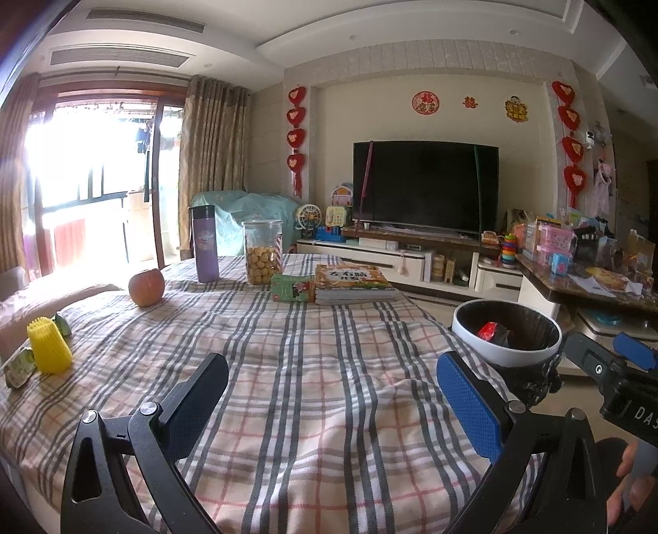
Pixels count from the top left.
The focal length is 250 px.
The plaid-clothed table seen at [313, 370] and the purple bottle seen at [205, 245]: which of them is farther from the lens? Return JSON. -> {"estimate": "purple bottle"}
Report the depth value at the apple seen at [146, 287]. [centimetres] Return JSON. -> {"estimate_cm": 45.0}
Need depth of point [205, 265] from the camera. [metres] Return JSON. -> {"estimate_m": 0.600}
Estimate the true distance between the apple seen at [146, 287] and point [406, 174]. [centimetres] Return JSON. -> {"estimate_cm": 189.3}
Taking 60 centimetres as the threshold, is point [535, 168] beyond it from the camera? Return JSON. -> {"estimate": true}
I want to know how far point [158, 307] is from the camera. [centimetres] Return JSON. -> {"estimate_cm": 44.9}
